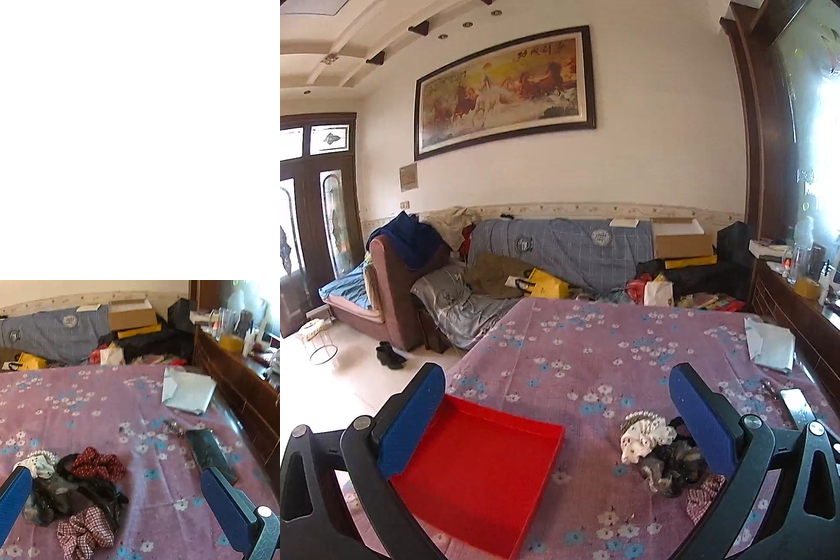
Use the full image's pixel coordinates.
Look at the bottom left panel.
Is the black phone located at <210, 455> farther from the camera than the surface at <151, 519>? Yes
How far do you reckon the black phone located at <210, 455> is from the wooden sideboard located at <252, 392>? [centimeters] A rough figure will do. Approximately 35 centimeters.
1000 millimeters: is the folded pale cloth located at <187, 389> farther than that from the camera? No
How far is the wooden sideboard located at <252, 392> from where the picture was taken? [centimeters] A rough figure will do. It's roughly 61 centimeters from the lens.
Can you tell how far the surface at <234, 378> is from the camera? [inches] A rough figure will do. Its depth is about 28 inches.
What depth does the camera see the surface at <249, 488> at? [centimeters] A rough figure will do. The depth is 35 centimeters.
